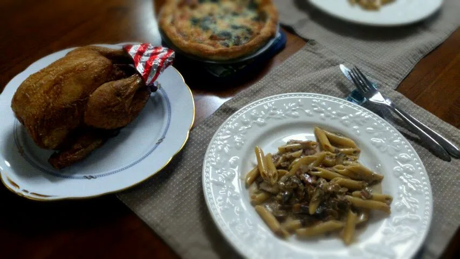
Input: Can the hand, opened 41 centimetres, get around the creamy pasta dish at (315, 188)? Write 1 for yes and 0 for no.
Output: 1
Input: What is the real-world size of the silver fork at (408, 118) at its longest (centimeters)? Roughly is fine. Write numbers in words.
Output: nineteen centimetres
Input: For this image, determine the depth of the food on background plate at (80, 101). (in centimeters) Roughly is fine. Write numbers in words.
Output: sixty-nine centimetres
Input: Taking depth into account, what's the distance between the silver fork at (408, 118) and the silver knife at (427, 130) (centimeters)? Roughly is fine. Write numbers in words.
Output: three centimetres
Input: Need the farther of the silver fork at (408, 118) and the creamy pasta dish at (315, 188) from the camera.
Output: the silver fork
